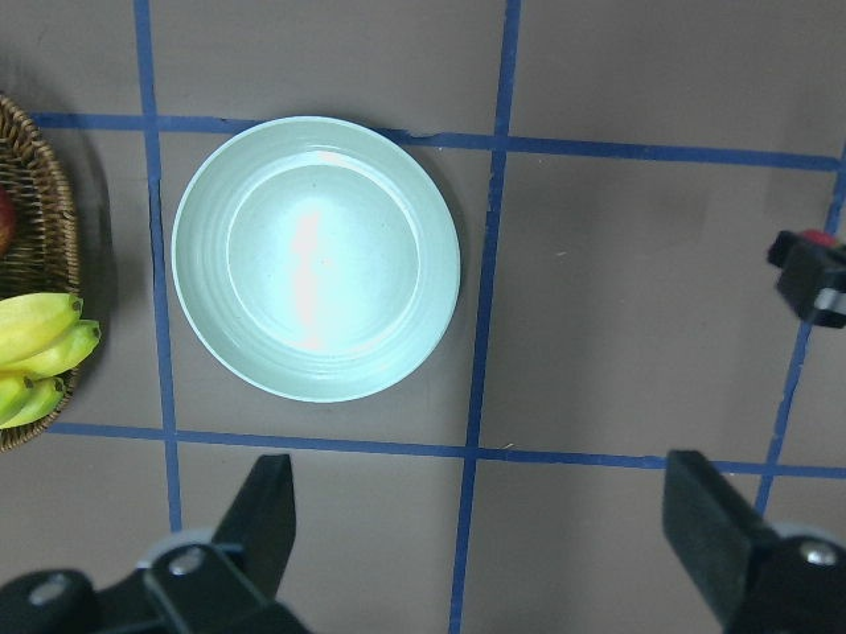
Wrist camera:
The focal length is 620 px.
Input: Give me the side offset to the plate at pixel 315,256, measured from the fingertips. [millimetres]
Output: left by 101 mm
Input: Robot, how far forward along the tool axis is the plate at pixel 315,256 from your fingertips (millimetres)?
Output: 283 mm
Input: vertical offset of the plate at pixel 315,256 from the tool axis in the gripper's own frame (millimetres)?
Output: up by 22 mm
